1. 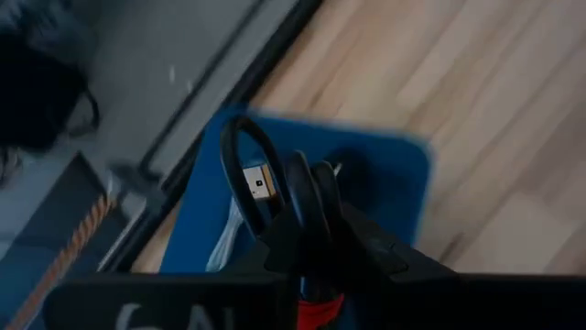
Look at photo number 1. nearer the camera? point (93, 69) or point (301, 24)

point (301, 24)

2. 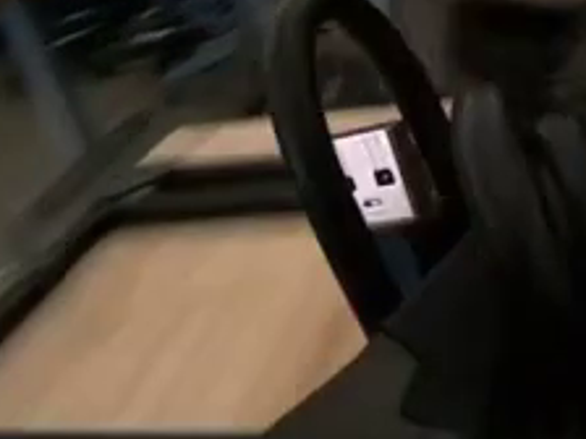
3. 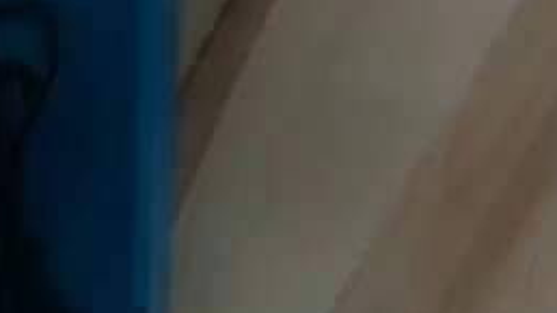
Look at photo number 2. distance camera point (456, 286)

0.08 m

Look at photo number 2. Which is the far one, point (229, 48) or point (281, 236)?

point (229, 48)

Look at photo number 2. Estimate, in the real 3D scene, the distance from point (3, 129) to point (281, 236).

3.29 m

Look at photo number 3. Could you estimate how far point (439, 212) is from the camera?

0.17 m

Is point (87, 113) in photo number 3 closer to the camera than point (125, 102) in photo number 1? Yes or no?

yes

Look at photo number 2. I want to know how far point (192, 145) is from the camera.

0.87 m

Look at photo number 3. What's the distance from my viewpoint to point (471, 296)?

0.18 m

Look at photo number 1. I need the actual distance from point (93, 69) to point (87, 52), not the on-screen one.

0.18 m

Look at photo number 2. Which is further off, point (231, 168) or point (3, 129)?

point (3, 129)

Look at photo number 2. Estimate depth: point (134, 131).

3.30 m

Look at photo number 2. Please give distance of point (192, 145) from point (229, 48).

2.71 m

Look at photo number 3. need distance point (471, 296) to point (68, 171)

0.10 m

